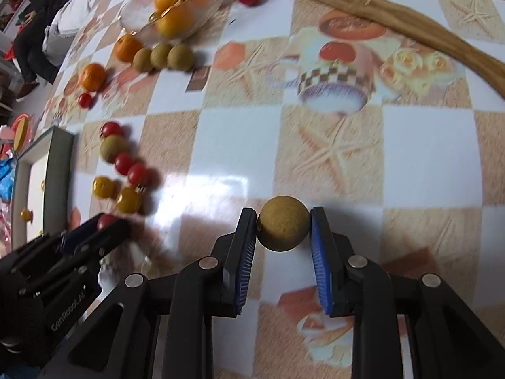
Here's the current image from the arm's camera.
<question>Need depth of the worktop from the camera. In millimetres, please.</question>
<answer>129</answer>
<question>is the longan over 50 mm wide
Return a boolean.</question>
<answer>false</answer>
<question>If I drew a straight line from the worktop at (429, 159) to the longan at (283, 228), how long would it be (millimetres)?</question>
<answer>96</answer>
